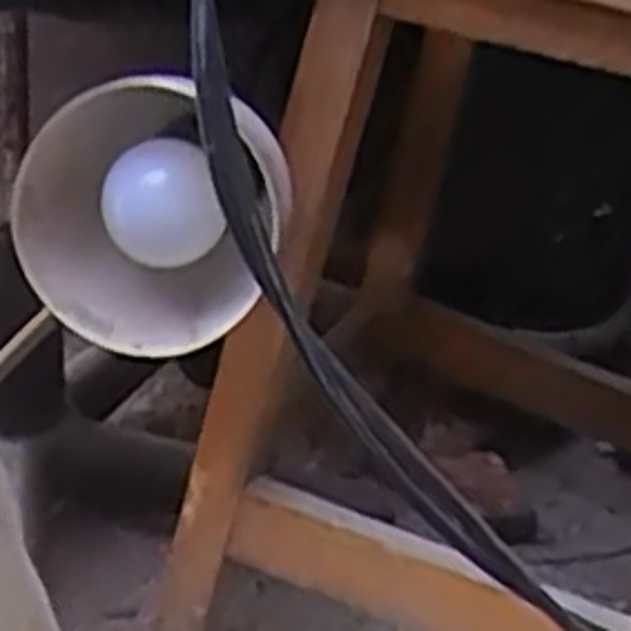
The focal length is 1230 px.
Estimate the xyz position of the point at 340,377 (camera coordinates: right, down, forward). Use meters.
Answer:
(0.009, 0.023, 0.453)

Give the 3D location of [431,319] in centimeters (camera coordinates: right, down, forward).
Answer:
(8.3, 0.3, 89.5)

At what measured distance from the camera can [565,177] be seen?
0.934 meters

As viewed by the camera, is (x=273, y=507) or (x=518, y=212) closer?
(x=273, y=507)

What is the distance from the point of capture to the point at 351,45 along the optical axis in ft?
1.848

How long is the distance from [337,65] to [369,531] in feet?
0.826

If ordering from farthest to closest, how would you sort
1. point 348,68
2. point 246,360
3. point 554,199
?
point 554,199 > point 246,360 > point 348,68

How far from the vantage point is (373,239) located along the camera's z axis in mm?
887

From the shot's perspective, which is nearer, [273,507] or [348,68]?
[348,68]

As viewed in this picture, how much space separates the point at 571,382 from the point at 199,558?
30.5cm

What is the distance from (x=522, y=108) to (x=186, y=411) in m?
0.369

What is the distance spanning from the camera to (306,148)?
0.582 meters

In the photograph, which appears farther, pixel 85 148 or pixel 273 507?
pixel 273 507

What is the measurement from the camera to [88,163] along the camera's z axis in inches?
23.79

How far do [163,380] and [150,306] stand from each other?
0.477 meters

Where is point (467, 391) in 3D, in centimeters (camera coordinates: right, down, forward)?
(10.7, 5.4, 89.3)

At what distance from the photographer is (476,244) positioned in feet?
3.412

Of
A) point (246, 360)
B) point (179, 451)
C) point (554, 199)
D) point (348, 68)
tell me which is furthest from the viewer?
point (554, 199)

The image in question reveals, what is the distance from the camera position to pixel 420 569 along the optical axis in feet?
2.157

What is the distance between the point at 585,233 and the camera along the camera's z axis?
3.157 feet

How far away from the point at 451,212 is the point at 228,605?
0.398m

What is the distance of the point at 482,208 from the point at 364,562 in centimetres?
42.1

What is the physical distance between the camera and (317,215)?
1.923 ft
